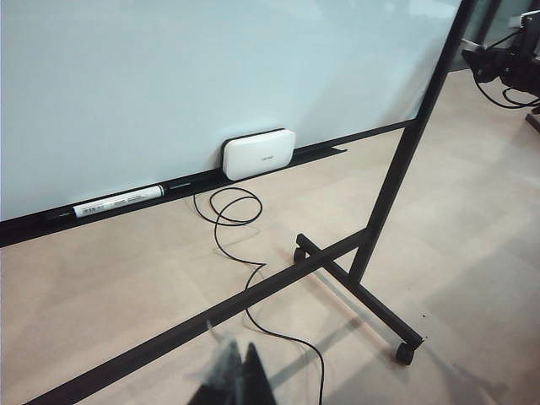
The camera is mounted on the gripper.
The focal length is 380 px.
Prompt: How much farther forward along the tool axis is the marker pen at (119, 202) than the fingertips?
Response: approximately 35.3 cm

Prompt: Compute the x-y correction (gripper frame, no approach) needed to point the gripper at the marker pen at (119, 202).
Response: 19.1 cm left, then 15.1 cm down

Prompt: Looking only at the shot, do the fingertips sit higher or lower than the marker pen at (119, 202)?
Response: lower

